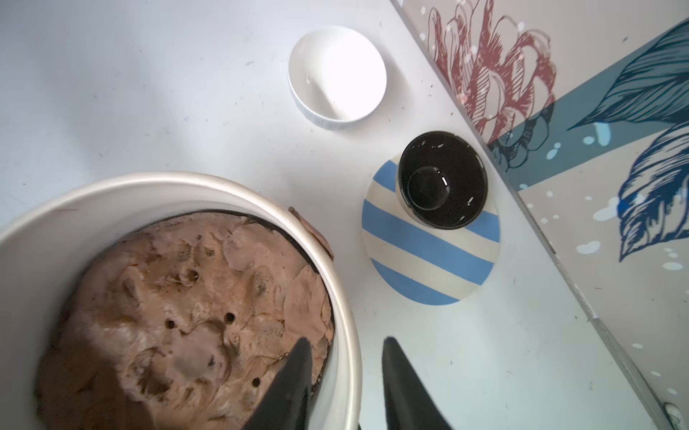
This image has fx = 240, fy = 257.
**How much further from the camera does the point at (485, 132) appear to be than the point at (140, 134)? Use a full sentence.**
Relative to the point at (140, 134), the point at (485, 132) is further back by 11.2 centimeters.

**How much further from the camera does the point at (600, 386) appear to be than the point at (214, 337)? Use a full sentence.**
Relative to the point at (214, 337), the point at (600, 386) is further back by 17.4 centimeters.

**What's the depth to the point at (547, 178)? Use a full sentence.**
The camera sees the point at (547, 178) at a depth of 36.5 centimeters.

